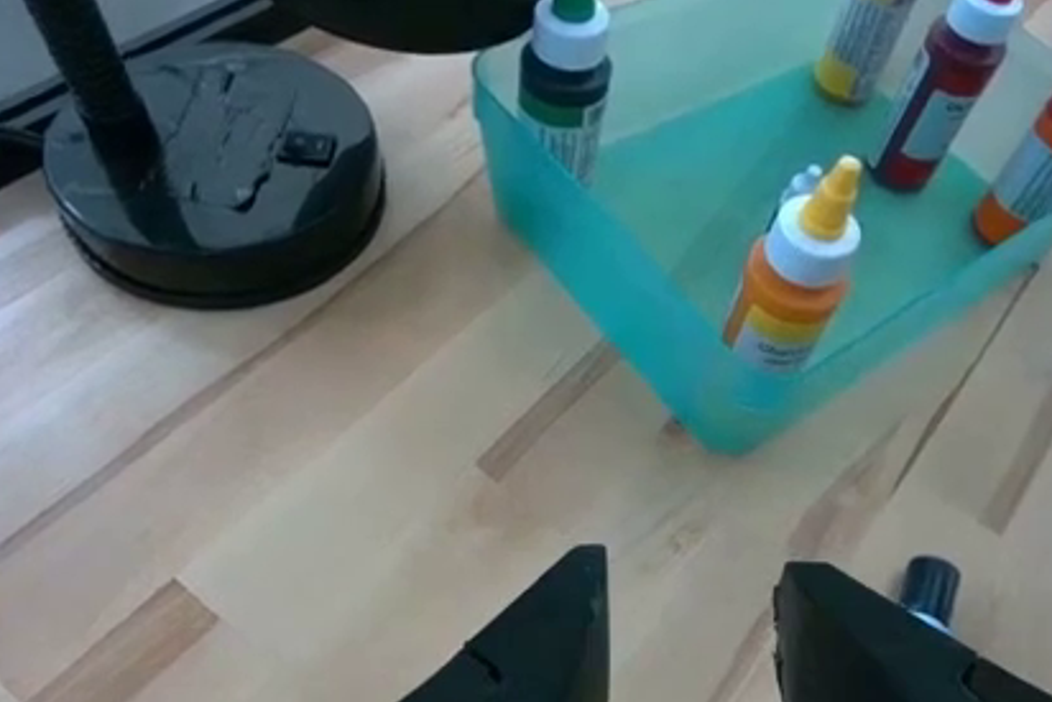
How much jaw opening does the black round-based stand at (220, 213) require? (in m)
Close to 0.118 metres.
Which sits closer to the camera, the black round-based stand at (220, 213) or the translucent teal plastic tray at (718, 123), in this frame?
It's the black round-based stand.
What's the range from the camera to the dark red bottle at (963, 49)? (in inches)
Around 13.7 inches.
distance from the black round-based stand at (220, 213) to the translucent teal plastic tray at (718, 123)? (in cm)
Best guess: 23.9 centimetres.
